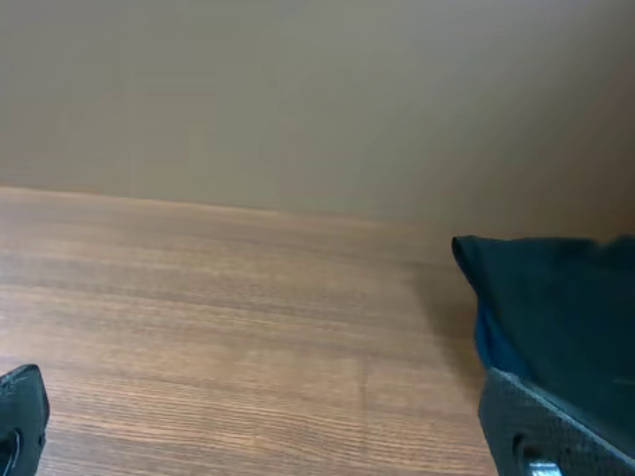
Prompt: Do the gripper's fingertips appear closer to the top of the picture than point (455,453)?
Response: Yes.

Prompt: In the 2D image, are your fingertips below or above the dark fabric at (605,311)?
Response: In the 2D image, the fingertips are below the dark fabric at (605,311).

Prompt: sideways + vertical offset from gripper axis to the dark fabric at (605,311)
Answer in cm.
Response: Move the gripper 26.4 cm to the right and 14.2 cm down.

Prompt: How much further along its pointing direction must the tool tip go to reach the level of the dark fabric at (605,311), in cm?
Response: Approx. 22.9 cm.

